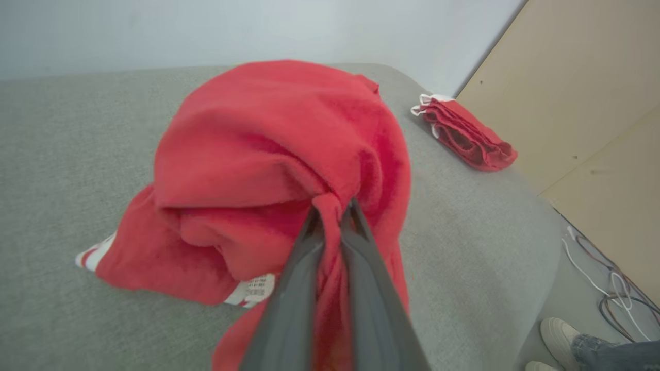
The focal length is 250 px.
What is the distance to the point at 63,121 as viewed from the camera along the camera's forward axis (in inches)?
7.76

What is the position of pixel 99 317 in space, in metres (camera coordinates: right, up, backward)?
(-0.127, -0.067, -0.130)

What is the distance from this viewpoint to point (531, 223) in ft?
1.225

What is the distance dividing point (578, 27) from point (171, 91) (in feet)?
4.031

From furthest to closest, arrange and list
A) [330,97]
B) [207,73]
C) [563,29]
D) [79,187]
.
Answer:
[563,29]
[207,73]
[79,187]
[330,97]

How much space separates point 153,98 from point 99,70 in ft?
0.737

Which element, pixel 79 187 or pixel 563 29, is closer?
pixel 79 187

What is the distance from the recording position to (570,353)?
0.515m

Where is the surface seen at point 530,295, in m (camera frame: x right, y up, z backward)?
(0.237, -0.118, -0.282)

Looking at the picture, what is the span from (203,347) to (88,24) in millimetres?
455

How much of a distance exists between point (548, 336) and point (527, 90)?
89.2 centimetres

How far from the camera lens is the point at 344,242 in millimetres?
79

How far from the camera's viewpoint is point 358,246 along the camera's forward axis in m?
0.077

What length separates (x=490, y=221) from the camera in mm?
336

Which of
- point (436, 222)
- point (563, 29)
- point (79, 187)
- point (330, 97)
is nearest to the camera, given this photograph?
point (330, 97)

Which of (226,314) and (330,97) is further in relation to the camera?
(226,314)

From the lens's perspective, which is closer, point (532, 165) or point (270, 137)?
point (270, 137)

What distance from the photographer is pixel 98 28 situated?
330 millimetres

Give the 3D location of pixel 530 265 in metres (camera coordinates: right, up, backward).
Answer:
(0.262, -0.091, -0.314)

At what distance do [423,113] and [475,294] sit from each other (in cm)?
25.3

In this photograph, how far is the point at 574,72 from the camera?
2.720ft

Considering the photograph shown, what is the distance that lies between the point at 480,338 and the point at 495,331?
2.5cm

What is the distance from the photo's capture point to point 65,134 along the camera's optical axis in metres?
0.190
